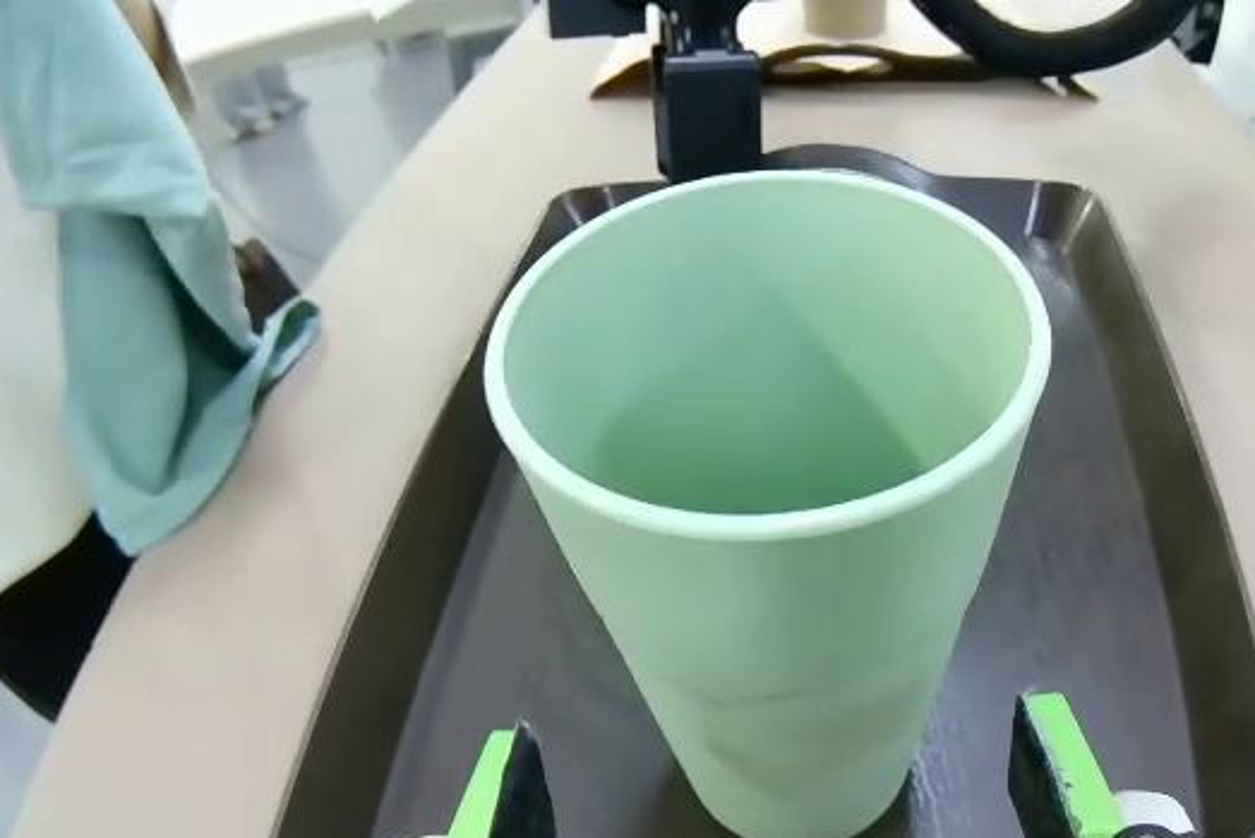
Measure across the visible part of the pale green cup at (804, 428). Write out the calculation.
Real size ≈ 10.8 cm
Opposite edges: (672, 188), (942, 678)
Apparent size = sqrt((942 - 672)^2 + (678 - 188)^2) = 559 px
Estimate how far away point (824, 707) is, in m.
0.14
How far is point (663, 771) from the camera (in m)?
0.25
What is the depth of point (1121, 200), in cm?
45.4
